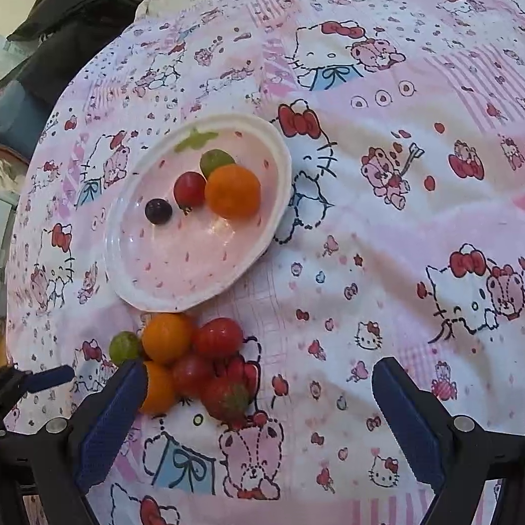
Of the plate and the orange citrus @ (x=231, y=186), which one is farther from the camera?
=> plate
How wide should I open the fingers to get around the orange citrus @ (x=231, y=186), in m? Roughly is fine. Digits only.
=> 0.04
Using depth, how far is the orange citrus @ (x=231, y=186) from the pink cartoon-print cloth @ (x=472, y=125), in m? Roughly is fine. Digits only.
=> 0.19
